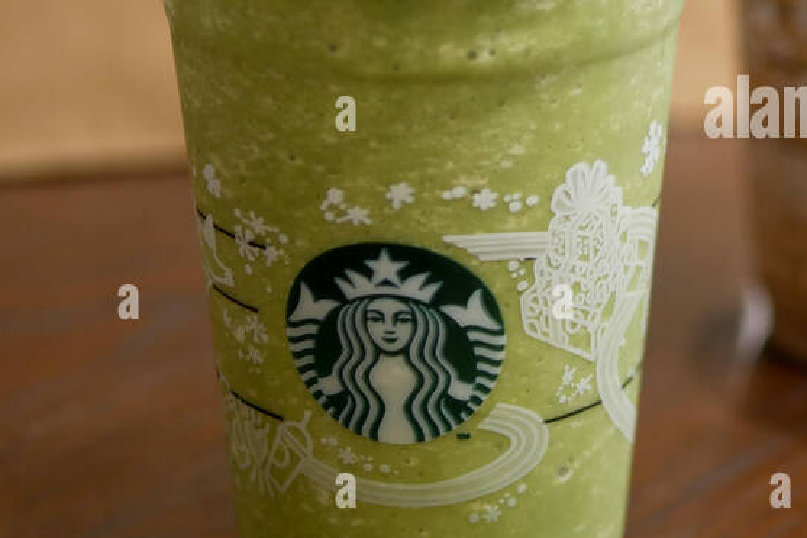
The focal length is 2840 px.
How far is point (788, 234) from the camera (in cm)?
65.8
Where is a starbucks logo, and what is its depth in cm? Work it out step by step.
Pixel: (394, 341)
Endpoints: (290, 292), (493, 386)
Span in pixels = sqrt((493 - 290)^2 + (386 - 292)^2) = 224 px
Physical span: about 3.8 cm
Distance from the camera = focal length * physical span / span in pixels = 2840 * 3.8 / 224 = 48.2 cm
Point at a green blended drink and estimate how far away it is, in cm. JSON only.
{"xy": [425, 103], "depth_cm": 46.5}
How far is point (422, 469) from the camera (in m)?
0.489
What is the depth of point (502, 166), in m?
0.472
